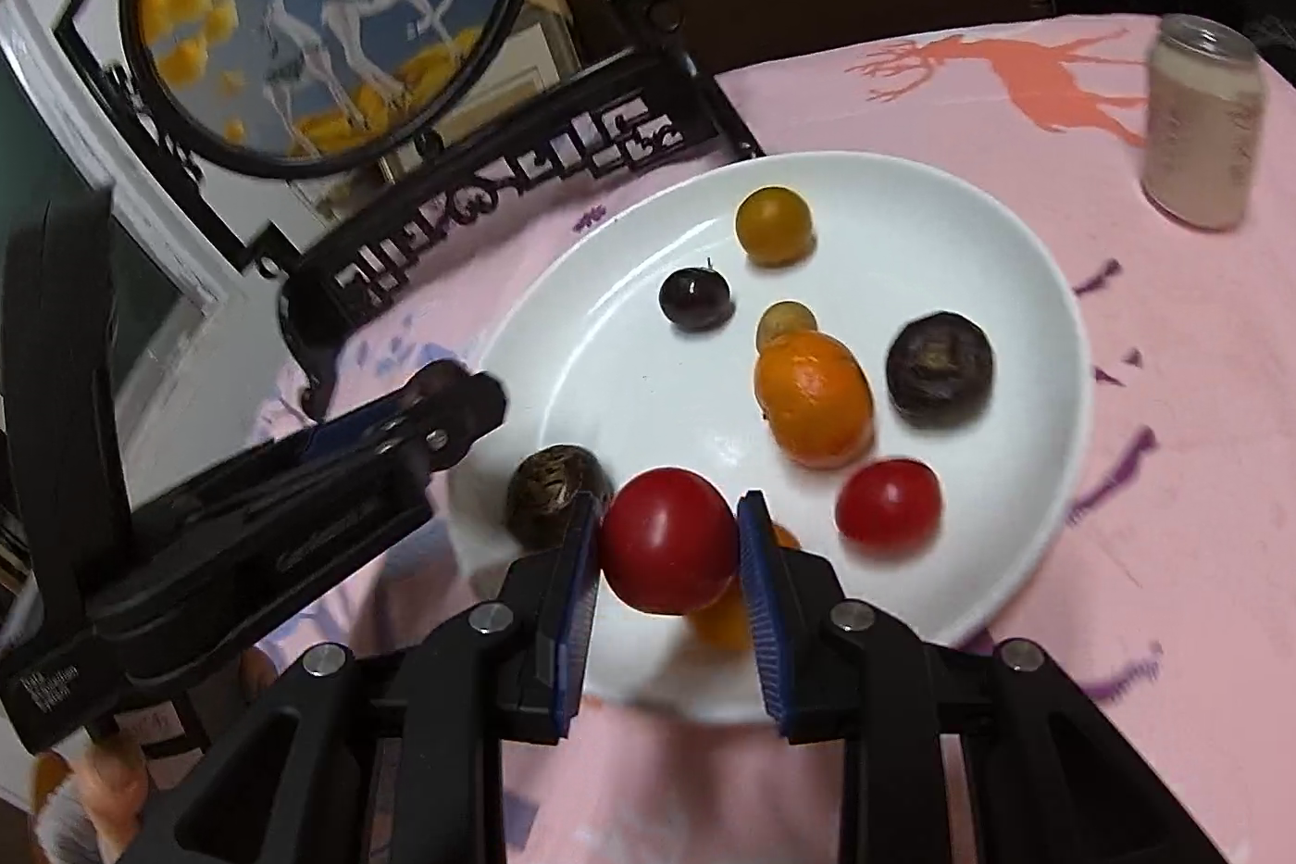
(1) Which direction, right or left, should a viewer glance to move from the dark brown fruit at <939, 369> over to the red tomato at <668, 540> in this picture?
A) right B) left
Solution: B) left
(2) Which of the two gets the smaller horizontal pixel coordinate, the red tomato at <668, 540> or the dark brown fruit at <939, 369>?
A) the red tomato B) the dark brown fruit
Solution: A) the red tomato
